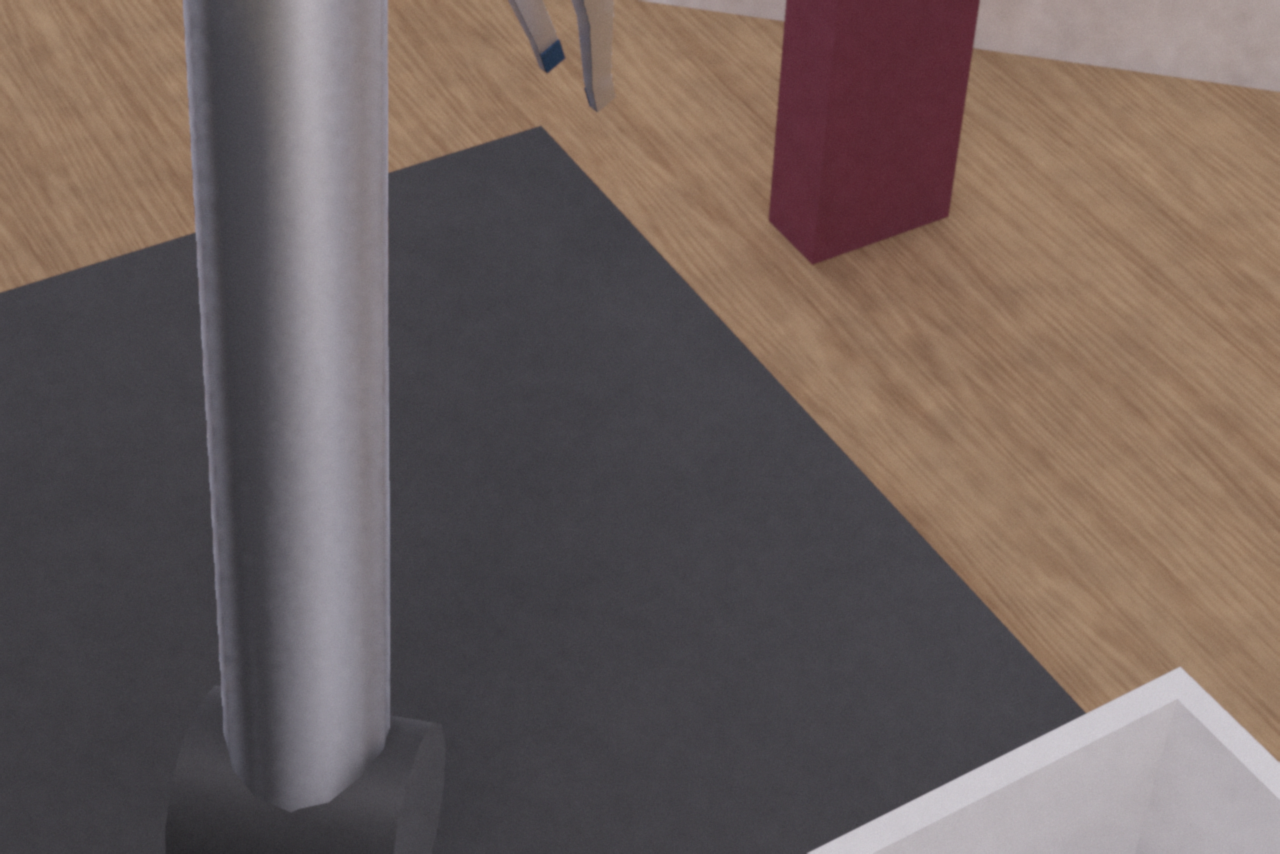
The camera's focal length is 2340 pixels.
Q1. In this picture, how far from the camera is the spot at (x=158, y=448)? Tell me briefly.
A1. Looks like 1.28 metres.

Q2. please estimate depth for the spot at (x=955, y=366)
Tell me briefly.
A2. I'd estimate 2.65 metres.

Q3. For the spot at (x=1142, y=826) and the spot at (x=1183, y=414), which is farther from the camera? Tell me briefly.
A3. I'd go with the spot at (x=1183, y=414).

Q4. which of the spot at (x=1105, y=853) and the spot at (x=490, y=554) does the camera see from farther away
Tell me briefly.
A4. The more distant is the spot at (x=490, y=554).

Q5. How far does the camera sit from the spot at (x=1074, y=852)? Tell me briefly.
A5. That's 0.91 metres.

